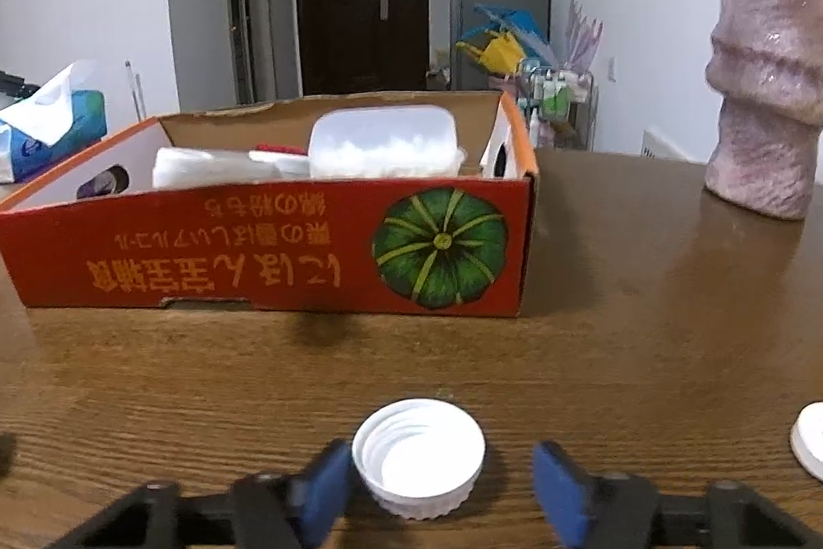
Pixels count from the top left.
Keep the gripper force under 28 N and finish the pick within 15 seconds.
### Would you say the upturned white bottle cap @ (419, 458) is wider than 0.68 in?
Yes.

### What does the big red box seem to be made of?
Cardboard

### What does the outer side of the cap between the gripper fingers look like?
It has small vertical ridges around it.

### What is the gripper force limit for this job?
28 N

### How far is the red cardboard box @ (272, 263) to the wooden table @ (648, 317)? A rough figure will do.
~7 in.

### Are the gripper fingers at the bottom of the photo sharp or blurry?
Blurry

